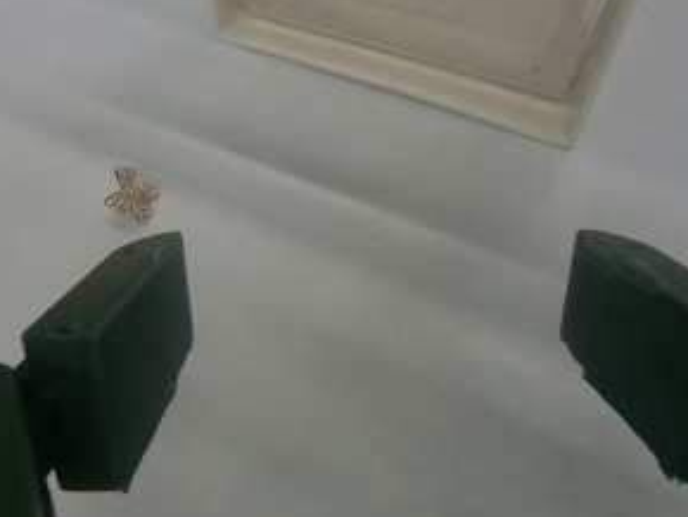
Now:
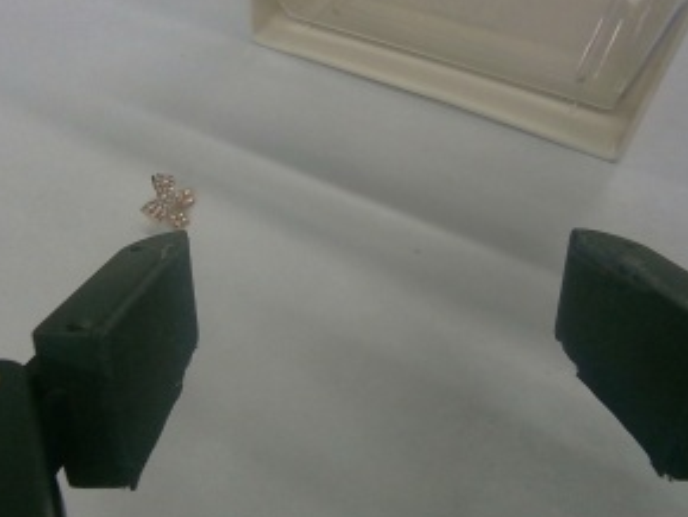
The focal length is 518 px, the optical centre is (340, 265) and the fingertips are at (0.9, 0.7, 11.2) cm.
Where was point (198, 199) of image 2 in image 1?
[161, 192]
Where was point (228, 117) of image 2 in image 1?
[193, 112]
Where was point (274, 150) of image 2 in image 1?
[237, 144]
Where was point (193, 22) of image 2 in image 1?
[159, 20]
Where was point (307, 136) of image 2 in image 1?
[270, 129]
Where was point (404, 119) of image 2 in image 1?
[366, 112]
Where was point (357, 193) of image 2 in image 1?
[320, 184]
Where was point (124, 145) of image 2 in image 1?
[89, 141]
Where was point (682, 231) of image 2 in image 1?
[631, 214]
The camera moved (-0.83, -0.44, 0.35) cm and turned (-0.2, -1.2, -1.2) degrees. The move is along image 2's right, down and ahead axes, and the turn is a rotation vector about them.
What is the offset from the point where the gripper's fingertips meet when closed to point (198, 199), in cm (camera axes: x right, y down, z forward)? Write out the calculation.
Same point in image 1: (161, 192)
Lens distortion: small
With the camera's turn undone = (161, 192) rotated by (0.2, 1.2, 1.2) degrees = (175, 187)
Shift in x = 175 - 198 = -23 px
Pixels from centre = 175 - 340 = -165 px
Depth = (focal length · move right - pixels from centre · move ahead) / shift = (518 · (-0.83) - (-165) · 0.35) / (-23) = (-429.94 - (-57.75)) / (-23) = -372.19 / (-23) = 16.2 cm
Right of the camera = (x - centre x) · depth / focal length = (198 - 340) · 16.2 / 518 = -4.4 cm
Down from the camera = (y - centre y) · depth / focal length = (199 - 265) · 16.2 / 518 = -2.1 cm
From the fingertips = (right, down, depth) - fingertips = (-4.4, -2.1, 16.2) - (0.9, 0.7, 11.2) = (-5.3, -2.8, 5.0) cm
If I closed now, would that point be between the fingertips? no
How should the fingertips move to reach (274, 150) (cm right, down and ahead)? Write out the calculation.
Same point in image 1: (237, 144)
Lens distortion: small
With the camera's turn undone = (237, 144) rotated by (0.2, 1.2, 1.2) degrees = (251, 141)
Shift in x = 251 - 274 = -23 px
Pixels from centre = 251 - 340 = -89 px
Depth = (focal length · move right - pixels from centre · move ahead) / shift = (518 · (-0.83) - (-89) · 0.35) / (-23) = (-429.94 - (-31.15)) / (-23) = -398.79 / (-23) = 17.3 cm
Right of the camera = (x - centre x) · depth / focal length = (274 - 340) · 17.3 / 518 = -2.2 cm
Down from the camera = (y - centre y) · depth / focal length = (150 - 265) · 17.3 / 518 = -3.8 cm
From the fingertips = (right, down, depth) - fingertips = (-2.2, -3.8, 17.3) - (0.9, 0.7, 11.2) = (-3.1, -4.5, 6.1) cm
If I closed now, would that point be between the fingertips? no
